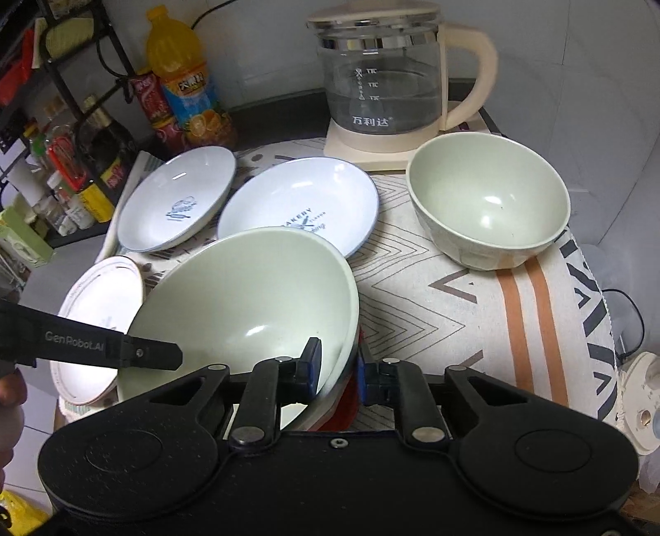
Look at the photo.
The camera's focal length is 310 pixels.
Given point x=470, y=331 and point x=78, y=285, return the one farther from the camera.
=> Point x=78, y=285.
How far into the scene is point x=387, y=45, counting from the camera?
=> Approximately 23.0 centimeters.
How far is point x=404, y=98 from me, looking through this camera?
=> Approximately 27.5 centimeters.
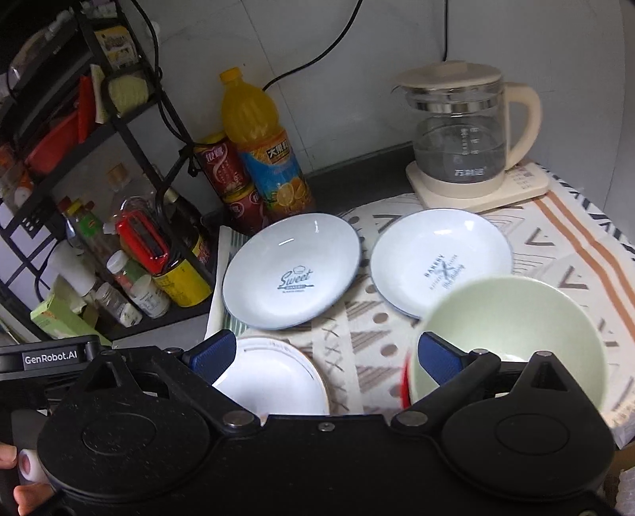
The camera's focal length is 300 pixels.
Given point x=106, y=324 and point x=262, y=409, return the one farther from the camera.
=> Point x=106, y=324.
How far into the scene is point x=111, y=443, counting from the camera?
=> Approximately 3.8 centimeters.
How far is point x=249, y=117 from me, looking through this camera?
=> Approximately 35.6 centimeters.
